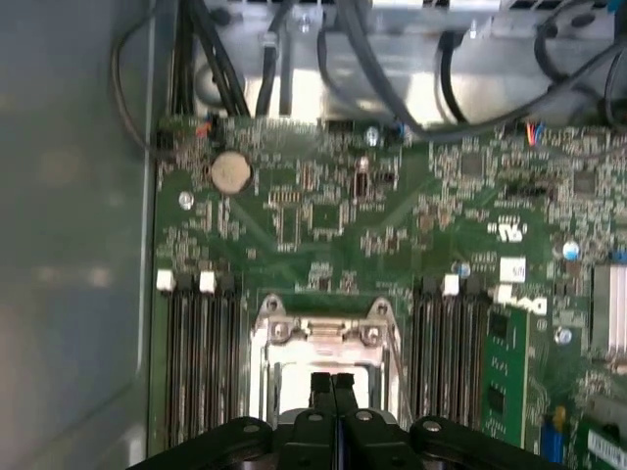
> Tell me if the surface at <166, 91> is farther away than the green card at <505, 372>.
Yes
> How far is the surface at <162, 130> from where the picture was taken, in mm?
I'd say 194 millimeters.
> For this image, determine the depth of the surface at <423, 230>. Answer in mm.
I'd say 198 millimeters.
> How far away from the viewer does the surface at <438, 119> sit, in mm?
The depth is 211 millimeters.
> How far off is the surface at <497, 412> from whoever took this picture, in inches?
I'd estimate 7.0 inches.
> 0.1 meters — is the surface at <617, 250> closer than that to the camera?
No
